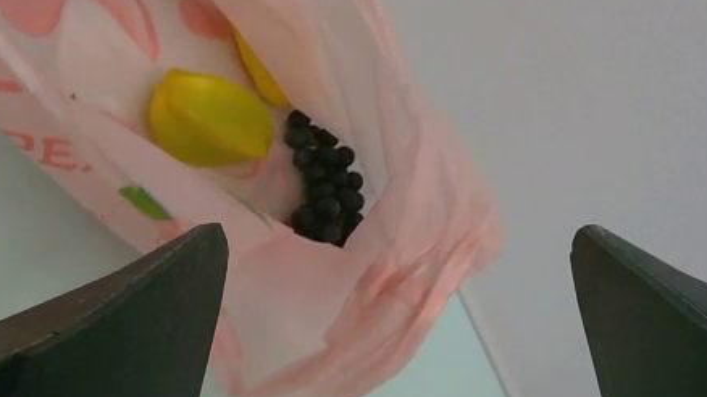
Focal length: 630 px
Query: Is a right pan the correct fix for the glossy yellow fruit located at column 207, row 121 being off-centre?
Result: no
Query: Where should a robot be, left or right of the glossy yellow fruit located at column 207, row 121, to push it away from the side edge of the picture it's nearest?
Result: left
